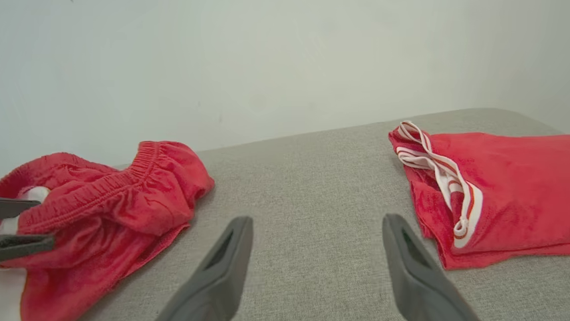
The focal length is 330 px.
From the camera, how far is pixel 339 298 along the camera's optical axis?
203 millimetres

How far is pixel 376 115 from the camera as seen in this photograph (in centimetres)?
67.8

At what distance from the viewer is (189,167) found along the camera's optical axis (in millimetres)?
341

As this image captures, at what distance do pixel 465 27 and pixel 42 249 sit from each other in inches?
27.67

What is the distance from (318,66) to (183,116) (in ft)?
0.927

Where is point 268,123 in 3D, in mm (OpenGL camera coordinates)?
(-31, 73, -694)

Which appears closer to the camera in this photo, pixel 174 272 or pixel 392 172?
pixel 174 272

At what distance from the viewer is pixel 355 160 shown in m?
0.367

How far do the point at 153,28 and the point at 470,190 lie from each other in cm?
60.9

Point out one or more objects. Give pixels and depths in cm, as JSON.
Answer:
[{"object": "garment", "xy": [102, 218], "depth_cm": 25.2}]

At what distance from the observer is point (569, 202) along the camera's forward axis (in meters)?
0.203

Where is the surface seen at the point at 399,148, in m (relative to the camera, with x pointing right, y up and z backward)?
(0.112, 0.013, -0.313)

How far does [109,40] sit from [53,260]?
528 mm

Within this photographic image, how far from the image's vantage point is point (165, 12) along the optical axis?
631mm

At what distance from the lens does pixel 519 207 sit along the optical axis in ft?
0.658

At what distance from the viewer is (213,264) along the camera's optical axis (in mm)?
90

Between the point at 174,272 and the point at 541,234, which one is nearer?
the point at 541,234

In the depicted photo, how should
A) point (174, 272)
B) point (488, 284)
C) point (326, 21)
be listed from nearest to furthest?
point (488, 284), point (174, 272), point (326, 21)
